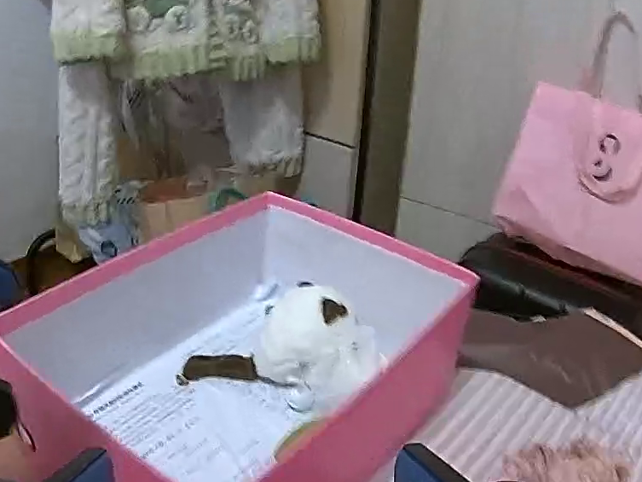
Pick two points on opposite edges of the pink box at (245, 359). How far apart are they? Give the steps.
Real size ≈ 23.0 cm
Endpoints: (135, 249), (367, 481)
Size in the image = √((367 − 135)² + (481 − 249)²) = 328 px
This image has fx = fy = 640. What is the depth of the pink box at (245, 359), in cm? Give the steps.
Distance = focal length × real size ÷ size in the image = 640 × 23.0 ÷ 328 = 44.9 cm
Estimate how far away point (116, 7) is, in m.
0.981
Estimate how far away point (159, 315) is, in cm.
49.9
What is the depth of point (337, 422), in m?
0.329
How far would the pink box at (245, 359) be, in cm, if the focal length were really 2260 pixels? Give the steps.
Distance = focal length × real size ÷ size in the image = 2260 × 23.0 ÷ 328 = 158.5 cm
